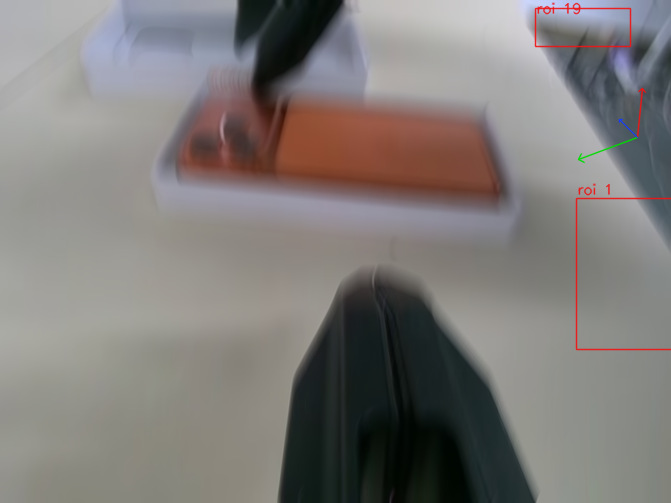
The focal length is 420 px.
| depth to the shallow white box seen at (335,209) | 18.5 centimeters |
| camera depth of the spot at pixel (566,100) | 30.7 centimeters |
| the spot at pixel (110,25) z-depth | 27.4 centimeters |
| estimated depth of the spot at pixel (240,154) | 18.1 centimeters |
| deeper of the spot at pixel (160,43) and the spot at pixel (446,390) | the spot at pixel (160,43) |
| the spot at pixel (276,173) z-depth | 17.9 centimeters |
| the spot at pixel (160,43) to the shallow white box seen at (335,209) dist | 21.5 centimeters |
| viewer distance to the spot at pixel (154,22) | 29.9 centimeters |
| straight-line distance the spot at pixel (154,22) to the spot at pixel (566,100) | 31.1 centimeters |
